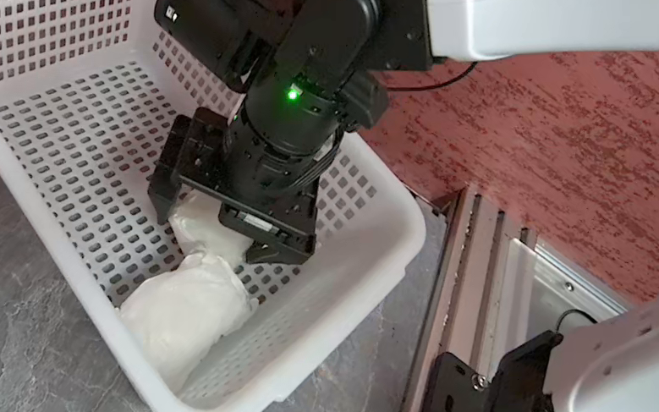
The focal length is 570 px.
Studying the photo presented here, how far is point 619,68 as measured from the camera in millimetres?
581

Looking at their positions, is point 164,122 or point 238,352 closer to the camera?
point 238,352

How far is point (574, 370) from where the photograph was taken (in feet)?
1.191

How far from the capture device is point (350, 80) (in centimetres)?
31.1

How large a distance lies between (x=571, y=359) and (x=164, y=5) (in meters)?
0.299

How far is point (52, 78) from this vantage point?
18.10 inches

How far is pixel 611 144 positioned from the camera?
0.628 metres

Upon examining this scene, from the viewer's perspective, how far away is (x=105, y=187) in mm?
439

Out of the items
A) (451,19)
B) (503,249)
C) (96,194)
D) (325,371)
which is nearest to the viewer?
(451,19)

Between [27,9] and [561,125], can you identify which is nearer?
[27,9]

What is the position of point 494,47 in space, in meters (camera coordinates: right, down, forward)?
(0.067, -0.065, 0.262)

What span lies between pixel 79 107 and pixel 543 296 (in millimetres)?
495

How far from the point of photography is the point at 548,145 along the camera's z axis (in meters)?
0.649

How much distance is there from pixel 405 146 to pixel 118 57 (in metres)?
0.348

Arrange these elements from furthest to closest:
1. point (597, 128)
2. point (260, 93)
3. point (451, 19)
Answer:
1. point (597, 128)
2. point (260, 93)
3. point (451, 19)

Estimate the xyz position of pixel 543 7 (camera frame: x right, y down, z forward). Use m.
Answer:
(0.082, -0.076, 0.248)

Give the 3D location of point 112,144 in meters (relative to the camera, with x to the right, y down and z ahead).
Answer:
(-0.189, -0.049, 0.464)

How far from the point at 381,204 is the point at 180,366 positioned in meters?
0.187

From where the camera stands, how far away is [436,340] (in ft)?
1.825

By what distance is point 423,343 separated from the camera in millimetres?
550

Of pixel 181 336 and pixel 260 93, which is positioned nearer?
pixel 260 93

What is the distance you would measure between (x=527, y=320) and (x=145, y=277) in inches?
15.11

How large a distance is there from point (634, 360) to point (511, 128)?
35.2cm
